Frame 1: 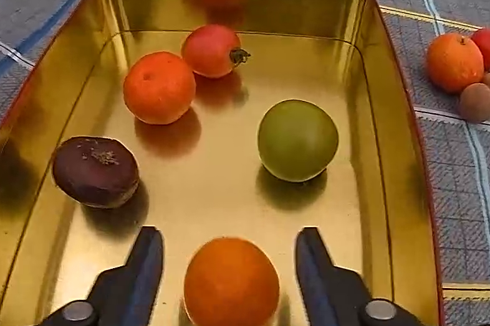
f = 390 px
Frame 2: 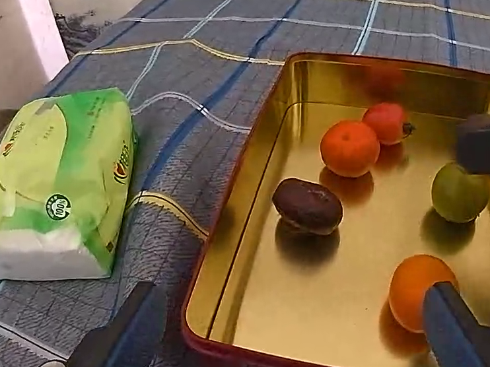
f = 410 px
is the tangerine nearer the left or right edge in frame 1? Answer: left
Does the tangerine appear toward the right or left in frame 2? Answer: right
